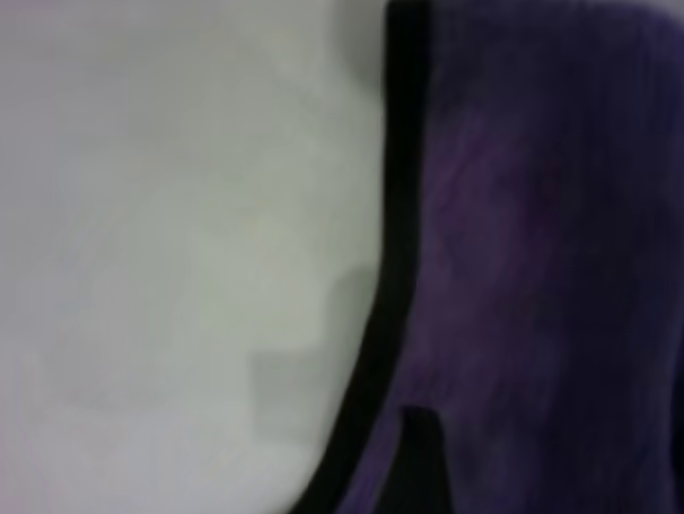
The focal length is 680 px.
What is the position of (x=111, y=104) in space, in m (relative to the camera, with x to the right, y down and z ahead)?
(-0.049, -0.032, 0.147)

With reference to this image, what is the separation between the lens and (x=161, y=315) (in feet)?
0.514

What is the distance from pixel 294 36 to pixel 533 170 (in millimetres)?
57

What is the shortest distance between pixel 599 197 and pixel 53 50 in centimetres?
11.6

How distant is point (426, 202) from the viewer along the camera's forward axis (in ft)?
0.476

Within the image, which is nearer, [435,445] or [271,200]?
[435,445]

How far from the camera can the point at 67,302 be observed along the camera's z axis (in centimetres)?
15.6

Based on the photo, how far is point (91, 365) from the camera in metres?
0.159

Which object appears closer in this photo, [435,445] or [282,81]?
[435,445]

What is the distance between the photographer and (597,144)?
0.136 meters

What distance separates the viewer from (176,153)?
0.490ft

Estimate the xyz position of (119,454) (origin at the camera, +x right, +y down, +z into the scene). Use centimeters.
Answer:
(-5.3, 4.7, 16.3)

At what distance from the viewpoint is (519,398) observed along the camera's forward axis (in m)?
0.149

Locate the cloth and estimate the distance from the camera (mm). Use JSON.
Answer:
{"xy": [547, 238], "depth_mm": 143}

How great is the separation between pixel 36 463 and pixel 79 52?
0.095 meters

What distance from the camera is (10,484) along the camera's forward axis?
0.540ft

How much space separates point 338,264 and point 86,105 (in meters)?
0.064
